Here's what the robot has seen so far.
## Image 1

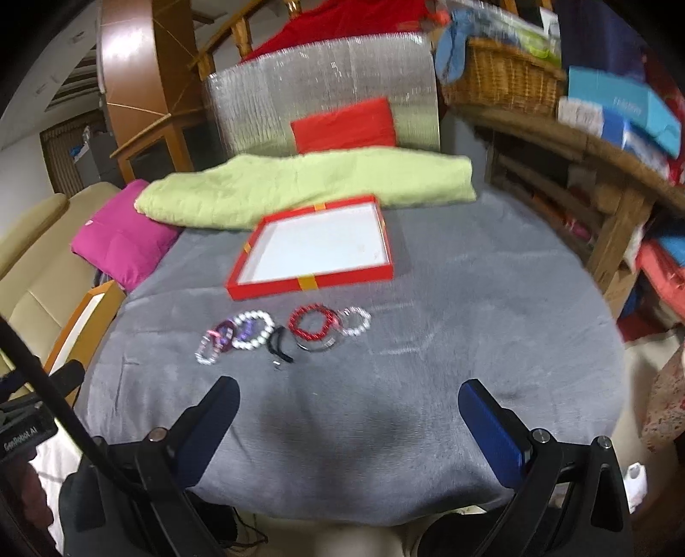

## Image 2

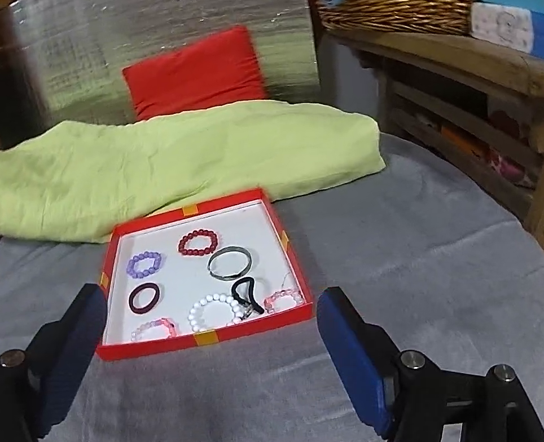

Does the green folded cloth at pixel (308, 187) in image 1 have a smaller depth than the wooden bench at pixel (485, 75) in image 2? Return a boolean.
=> false
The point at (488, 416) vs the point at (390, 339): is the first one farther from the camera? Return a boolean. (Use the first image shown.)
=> false
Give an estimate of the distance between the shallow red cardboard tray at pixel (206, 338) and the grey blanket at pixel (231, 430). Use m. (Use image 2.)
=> 0.114
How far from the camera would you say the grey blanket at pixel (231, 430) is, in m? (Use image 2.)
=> 0.296
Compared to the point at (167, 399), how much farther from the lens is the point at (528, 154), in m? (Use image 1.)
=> 0.447
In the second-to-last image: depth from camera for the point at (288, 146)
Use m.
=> 1.013
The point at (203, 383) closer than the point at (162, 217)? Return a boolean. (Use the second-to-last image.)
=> true
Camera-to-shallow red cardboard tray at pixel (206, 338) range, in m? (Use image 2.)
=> 0.375
